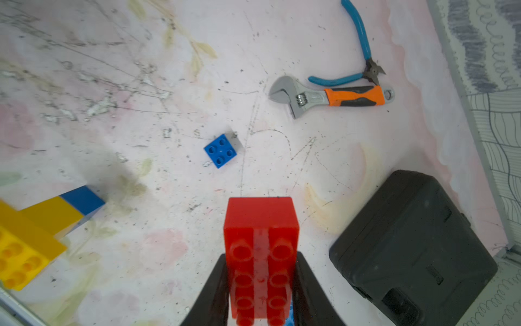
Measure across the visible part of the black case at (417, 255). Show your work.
Actual size ≈ 17.9 cm
Edges: (375, 305), (457, 209)
Size in the image = √((457 - 375)² + (305 - 209)²) = 126 px
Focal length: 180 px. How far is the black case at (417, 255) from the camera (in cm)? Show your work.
Depth = focal length · actual size / size in the image = 180 · 17.9 / 126 = 25.6 cm
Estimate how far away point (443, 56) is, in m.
0.311
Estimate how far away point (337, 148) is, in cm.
29.1
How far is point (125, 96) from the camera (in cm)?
22.6
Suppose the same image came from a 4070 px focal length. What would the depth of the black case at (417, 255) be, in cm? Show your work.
Depth = focal length · actual size / size in the image = 4070 · 17.9 / 126 = 578.2 cm
